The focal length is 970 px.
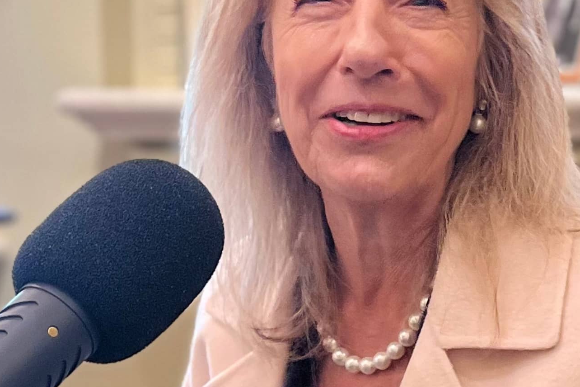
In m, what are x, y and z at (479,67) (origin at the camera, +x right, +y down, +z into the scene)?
(0.21, -0.14, 1.06)

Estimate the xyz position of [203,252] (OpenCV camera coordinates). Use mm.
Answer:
(-70, 47, 798)

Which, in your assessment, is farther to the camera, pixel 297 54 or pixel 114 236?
pixel 297 54

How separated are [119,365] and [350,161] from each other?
5.83 ft

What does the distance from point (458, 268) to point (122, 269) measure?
17.1 inches

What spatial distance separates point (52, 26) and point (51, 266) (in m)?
2.06

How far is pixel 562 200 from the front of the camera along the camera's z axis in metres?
1.05

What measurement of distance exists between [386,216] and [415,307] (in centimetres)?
11

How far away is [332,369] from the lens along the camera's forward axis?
1.13 metres

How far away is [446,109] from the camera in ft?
3.32

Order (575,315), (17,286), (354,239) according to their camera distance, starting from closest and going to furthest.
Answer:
(17,286), (575,315), (354,239)

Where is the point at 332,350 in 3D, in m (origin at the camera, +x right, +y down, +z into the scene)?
(0.05, 0.18, 1.12)

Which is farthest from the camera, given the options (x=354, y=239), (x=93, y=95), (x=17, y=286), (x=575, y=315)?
(x=93, y=95)

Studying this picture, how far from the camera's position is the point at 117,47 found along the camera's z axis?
2.57 metres

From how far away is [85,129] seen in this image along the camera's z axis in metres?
2.62

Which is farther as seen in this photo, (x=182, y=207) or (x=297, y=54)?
(x=297, y=54)

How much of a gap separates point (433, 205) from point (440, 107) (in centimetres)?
14

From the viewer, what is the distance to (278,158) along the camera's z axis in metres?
1.23

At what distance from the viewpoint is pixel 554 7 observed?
7.33 ft

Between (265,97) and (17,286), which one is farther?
(265,97)

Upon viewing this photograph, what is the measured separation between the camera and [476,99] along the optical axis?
1082 mm
